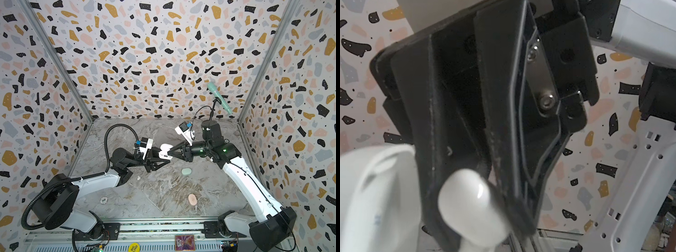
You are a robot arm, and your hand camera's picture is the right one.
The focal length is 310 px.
<question>Depth estimate for the white earbud at (470,207), please. I need it in cm. Digits only.</question>
<answer>7.5</answer>
<question>Before I do anything, I need to know how wide the white earbud at (470,207) is. I need it in cm. Digits only.</question>
<answer>1.3</answer>
